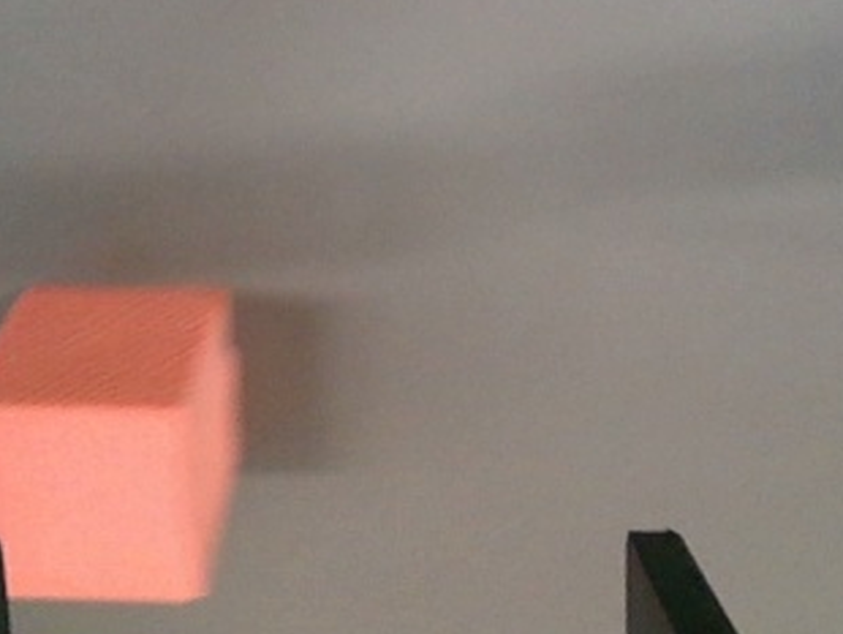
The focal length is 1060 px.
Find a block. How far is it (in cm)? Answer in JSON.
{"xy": [93, 420], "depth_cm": 26.1}
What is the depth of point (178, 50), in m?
0.290
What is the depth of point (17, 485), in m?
0.268
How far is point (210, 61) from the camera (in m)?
0.291
